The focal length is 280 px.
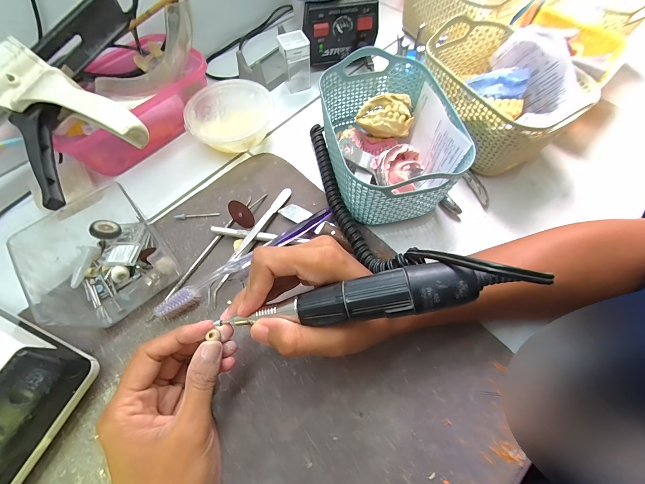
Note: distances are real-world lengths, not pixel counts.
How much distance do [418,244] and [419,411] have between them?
0.155m

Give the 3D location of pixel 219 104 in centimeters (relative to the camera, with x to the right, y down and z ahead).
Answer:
(-12.4, -16.5, 33.5)

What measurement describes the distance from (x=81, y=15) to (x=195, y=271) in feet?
0.889

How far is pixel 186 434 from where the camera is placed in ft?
0.561

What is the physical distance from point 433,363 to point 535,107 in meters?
0.322

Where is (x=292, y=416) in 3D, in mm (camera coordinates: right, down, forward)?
(-25, 143, 228)

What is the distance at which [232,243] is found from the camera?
29.7 centimetres

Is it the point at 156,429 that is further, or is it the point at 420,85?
the point at 420,85

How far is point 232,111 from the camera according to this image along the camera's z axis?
333mm

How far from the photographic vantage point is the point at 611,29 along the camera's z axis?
347 millimetres

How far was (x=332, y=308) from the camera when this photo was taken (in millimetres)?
171

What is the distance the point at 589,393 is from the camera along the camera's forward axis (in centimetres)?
36.6

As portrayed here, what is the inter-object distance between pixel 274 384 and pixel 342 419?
62 millimetres

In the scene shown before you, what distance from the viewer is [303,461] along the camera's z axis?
8.44 inches

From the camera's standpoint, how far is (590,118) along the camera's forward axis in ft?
1.224

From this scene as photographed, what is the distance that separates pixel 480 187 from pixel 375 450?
0.283 metres

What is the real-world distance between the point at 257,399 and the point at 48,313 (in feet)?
0.581

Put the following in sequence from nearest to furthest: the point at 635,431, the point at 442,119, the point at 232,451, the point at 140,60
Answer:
the point at 232,451
the point at 442,119
the point at 140,60
the point at 635,431

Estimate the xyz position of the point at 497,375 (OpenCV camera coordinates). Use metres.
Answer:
(0.151, 0.115, 0.241)

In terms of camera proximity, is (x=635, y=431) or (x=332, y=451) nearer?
(x=332, y=451)

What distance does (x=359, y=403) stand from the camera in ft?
0.762

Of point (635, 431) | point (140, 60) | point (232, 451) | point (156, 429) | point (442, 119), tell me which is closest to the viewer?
point (156, 429)
